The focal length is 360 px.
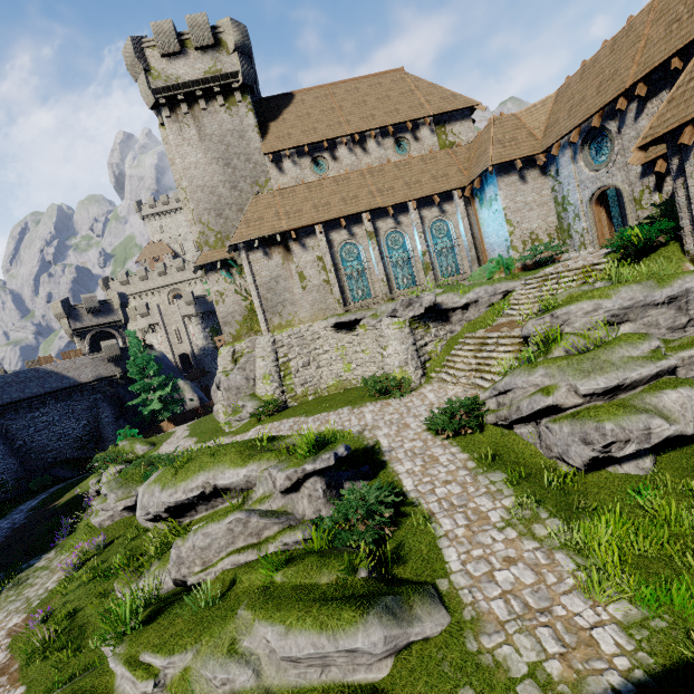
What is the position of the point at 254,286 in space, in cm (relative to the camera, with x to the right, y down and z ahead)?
(-563, -370, 2169)

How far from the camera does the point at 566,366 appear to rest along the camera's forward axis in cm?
898

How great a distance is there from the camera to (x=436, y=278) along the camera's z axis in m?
23.0

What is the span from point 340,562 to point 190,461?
7.95 m

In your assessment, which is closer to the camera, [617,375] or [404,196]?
[617,375]

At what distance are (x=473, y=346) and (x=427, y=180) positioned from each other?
12575 mm

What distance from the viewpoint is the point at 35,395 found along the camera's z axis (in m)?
32.8

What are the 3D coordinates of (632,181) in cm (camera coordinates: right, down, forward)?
(1225, -713, 1552)

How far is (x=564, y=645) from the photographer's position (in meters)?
4.87

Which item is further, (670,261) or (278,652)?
(670,261)

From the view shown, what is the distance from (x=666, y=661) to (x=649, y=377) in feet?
19.2

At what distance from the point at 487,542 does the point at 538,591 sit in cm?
127

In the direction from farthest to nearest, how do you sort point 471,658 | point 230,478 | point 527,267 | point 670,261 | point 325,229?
point 325,229 → point 527,267 → point 670,261 → point 230,478 → point 471,658

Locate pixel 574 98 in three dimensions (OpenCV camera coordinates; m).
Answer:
(11.31, -12.38, 17.97)

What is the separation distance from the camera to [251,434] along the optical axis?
668 inches

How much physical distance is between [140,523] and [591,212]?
2589cm

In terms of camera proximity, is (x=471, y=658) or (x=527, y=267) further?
(x=527, y=267)

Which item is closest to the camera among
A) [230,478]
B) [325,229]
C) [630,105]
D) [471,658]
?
[471,658]

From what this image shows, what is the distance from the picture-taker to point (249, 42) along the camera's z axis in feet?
77.1

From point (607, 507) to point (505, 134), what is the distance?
2056 cm

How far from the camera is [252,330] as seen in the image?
24935 mm

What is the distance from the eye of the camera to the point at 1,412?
104ft

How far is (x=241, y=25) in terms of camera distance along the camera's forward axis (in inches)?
913
